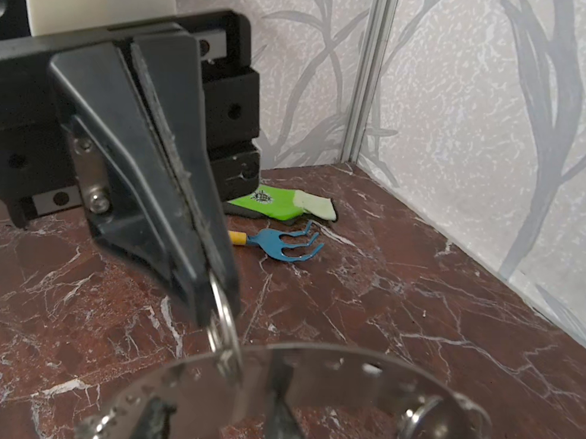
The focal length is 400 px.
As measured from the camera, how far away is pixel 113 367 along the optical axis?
40.0 centimetres

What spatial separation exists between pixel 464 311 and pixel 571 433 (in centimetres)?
15.2

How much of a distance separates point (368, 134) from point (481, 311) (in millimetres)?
444

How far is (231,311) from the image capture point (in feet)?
0.284

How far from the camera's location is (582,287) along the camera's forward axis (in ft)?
2.009

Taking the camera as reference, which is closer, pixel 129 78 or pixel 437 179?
pixel 129 78

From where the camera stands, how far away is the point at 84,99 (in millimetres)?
96

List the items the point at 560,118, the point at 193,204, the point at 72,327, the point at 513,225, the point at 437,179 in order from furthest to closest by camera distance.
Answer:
the point at 437,179 → the point at 513,225 → the point at 560,118 → the point at 72,327 → the point at 193,204

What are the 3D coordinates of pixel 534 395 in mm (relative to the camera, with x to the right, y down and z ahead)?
(244, 170, 498)

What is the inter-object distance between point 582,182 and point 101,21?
2.072ft

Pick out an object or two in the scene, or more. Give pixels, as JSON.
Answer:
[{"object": "keyring", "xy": [334, 379]}, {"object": "small split ring", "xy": [224, 329]}]

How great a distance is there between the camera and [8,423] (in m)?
0.331

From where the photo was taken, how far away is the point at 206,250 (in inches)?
3.36

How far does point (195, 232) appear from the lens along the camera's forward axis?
8.5 cm

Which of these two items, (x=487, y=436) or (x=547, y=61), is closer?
(x=487, y=436)

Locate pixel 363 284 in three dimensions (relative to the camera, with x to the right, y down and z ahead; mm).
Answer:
(89, 81, 592)

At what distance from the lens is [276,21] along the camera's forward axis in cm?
74.8
